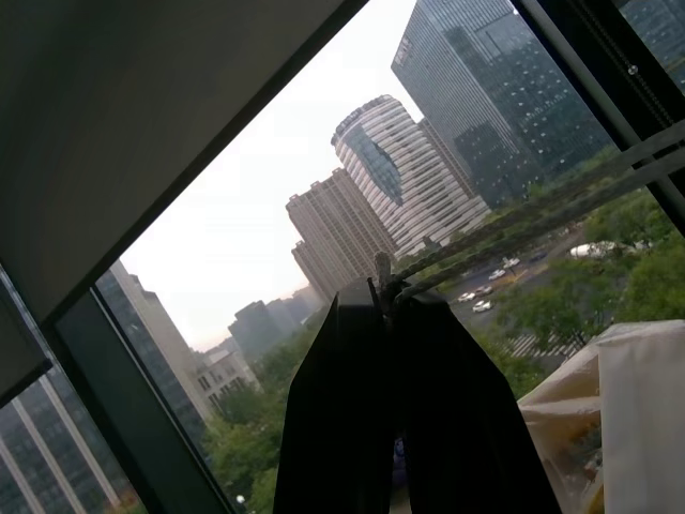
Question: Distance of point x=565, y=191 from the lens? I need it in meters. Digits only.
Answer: 0.08

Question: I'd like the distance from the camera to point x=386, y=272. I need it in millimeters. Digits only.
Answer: 101

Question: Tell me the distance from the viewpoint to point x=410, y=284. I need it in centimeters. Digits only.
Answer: 9

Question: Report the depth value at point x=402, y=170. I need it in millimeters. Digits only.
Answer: 1152

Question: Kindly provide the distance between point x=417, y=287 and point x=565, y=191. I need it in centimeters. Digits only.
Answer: 3

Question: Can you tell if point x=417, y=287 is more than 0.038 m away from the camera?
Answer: yep

